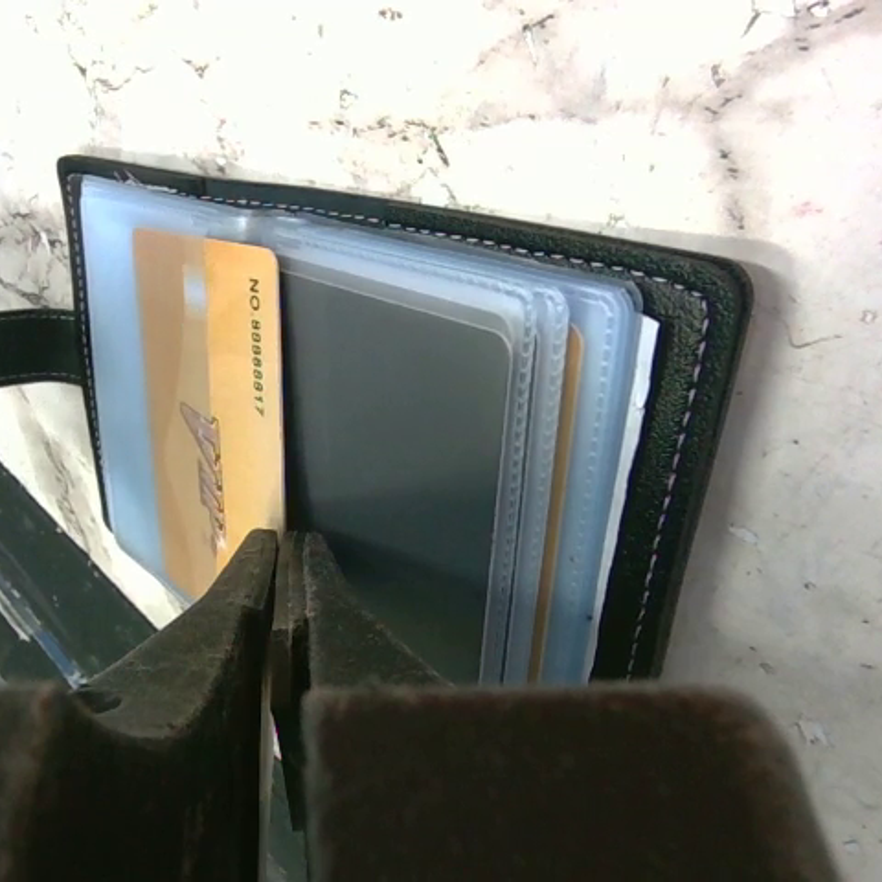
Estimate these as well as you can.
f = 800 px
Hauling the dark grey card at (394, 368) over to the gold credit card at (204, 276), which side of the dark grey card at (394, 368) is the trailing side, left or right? Right.
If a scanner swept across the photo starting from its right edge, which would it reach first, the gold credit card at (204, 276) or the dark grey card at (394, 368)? The dark grey card.
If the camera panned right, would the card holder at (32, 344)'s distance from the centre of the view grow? Yes.
